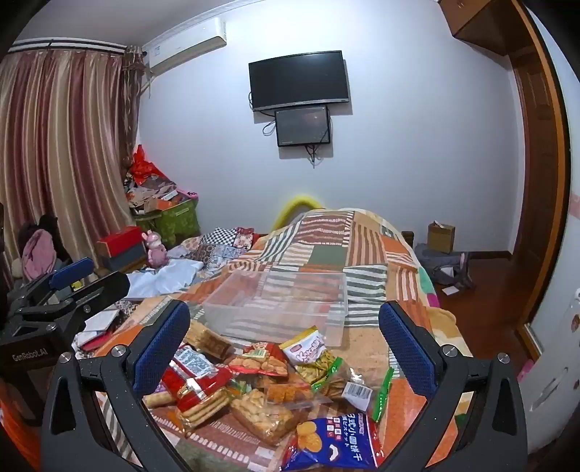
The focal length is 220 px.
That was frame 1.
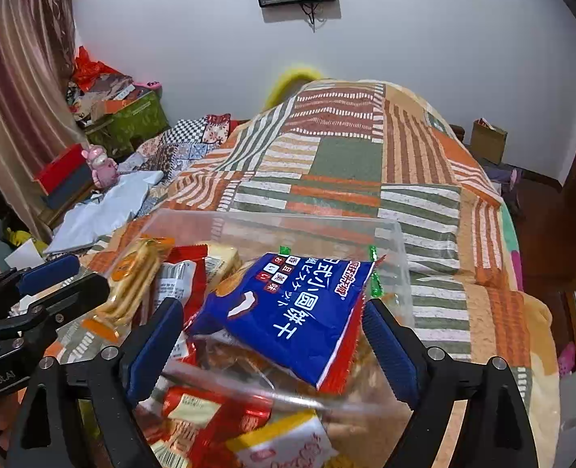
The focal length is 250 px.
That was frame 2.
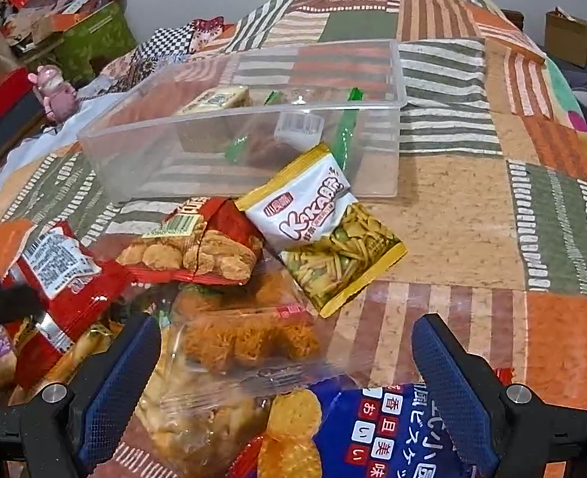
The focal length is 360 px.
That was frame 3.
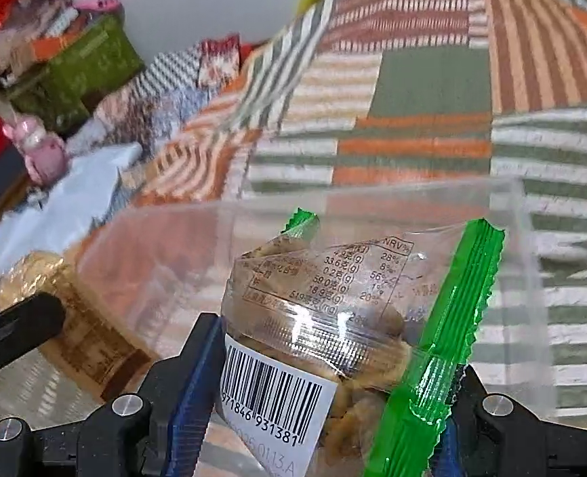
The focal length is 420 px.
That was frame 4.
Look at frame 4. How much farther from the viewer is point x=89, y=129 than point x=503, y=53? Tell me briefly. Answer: 2 feet farther.
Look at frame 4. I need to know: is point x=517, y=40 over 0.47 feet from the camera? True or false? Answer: true
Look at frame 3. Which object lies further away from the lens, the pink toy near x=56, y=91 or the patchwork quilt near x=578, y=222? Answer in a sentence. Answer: The pink toy is further.
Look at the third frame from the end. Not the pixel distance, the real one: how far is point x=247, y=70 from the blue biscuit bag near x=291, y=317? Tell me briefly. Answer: About 5 feet, straight-line.
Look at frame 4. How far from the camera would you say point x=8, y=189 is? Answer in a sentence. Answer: Point x=8, y=189 sits about 3 feet away.
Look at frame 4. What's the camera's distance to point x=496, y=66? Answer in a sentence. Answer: Its depth is about 1 foot.
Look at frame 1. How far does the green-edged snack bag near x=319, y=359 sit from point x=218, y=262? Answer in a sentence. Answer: I get 3 feet.
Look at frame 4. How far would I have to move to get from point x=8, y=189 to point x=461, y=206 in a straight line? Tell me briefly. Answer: Close to 4 feet.
